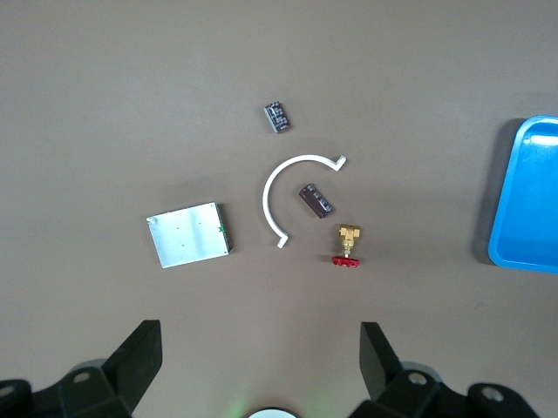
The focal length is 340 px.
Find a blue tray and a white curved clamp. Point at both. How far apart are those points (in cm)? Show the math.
Blue tray: pixel (524, 239), depth ≈ 61.3 cm
White curved clamp: pixel (318, 158), depth ≈ 59.0 cm
Gap across the image ≈ 40.7 cm
Depth gap = 61.3 − 59.0 = 2.3 cm
Distance = √(gap across the image² + depth gap²) = √(40.7² + 2.3²) = 40.8 cm
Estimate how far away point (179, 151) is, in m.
0.617
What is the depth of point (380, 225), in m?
0.625
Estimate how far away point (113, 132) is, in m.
0.616
